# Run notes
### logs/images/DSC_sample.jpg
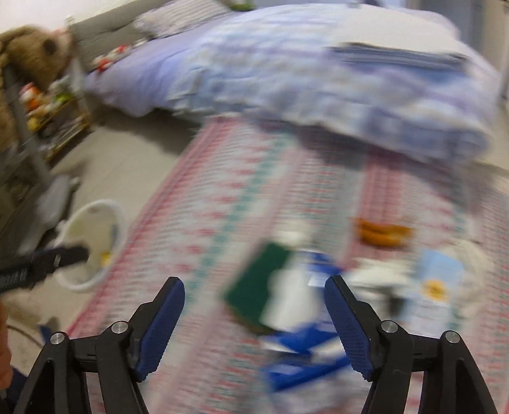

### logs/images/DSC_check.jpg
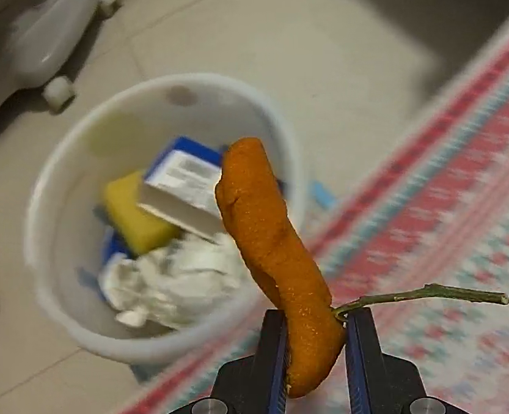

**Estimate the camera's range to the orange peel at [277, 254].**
11.9 cm

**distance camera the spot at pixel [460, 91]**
20.5 cm

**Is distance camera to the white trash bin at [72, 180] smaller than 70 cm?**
yes

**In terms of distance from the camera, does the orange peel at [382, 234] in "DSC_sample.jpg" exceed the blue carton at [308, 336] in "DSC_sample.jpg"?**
yes

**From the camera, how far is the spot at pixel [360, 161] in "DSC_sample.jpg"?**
32.0 cm

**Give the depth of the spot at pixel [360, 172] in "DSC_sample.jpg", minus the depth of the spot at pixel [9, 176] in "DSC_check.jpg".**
-46.7 cm

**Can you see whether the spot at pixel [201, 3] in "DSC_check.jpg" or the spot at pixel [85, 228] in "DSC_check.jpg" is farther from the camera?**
the spot at pixel [201, 3] in "DSC_check.jpg"

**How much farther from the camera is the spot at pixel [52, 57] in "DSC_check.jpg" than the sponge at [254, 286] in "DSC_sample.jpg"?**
58.0 cm

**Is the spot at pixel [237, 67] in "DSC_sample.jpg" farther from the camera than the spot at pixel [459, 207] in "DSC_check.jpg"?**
yes

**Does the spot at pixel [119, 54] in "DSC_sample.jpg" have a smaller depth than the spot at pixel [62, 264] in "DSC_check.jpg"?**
no

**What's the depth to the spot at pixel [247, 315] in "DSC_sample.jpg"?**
18.7 cm

